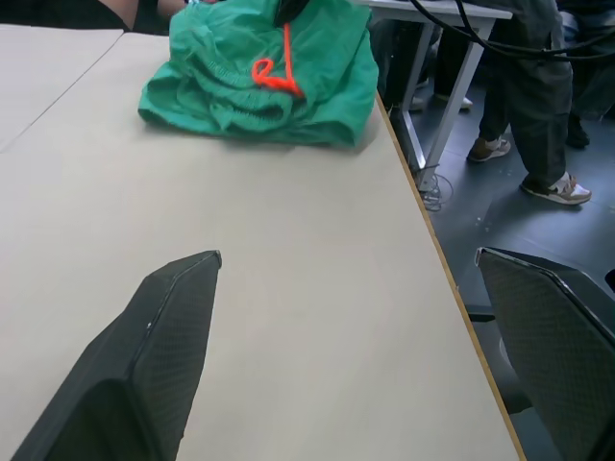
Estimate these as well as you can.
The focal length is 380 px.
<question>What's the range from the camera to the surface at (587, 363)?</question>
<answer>6.2 centimetres.</answer>
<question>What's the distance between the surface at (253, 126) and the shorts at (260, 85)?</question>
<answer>4.5 centimetres.</answer>
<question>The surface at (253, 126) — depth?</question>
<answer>38.0 centimetres.</answer>
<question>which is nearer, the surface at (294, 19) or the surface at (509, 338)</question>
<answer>The surface at (509, 338).</answer>
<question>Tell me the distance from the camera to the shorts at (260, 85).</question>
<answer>38.7 centimetres.</answer>
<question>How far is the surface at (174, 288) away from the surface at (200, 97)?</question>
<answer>38.0 centimetres.</answer>
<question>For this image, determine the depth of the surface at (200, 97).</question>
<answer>40.6 centimetres.</answer>
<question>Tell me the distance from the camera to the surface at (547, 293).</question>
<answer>7.3 centimetres.</answer>
